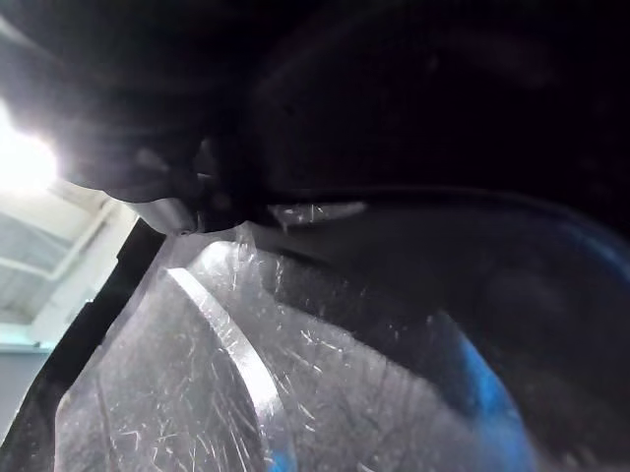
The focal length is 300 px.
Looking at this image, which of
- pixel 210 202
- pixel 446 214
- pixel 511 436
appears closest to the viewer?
pixel 511 436

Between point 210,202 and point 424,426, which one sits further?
point 210,202

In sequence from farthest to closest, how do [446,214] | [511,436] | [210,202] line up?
[210,202]
[446,214]
[511,436]

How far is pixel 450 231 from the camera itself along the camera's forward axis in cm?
7.1

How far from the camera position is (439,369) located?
0.063m

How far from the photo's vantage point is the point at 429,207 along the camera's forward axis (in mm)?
75

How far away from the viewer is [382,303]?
7.8 centimetres

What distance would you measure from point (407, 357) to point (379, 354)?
1.7 cm

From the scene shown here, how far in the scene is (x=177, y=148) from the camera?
0.236 ft

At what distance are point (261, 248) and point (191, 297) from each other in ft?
0.128

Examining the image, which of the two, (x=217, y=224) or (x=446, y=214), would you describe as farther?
(x=217, y=224)

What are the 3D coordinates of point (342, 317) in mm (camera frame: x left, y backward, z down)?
(-10, -89, 21)

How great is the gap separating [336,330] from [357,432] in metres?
0.030

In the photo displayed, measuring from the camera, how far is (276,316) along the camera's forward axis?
9.5cm

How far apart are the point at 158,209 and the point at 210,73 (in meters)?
0.041

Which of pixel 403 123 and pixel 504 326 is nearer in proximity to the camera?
pixel 504 326

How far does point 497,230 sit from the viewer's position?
66mm

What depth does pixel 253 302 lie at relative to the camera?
100 mm

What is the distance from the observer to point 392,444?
3.02 inches

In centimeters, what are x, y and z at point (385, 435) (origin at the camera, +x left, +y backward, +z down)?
(-2.1, -8.2, 5.1)

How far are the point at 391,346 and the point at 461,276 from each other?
0.096ft

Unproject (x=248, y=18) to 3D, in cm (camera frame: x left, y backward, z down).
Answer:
(1.1, -5.7, -4.4)

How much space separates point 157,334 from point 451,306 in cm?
11.3
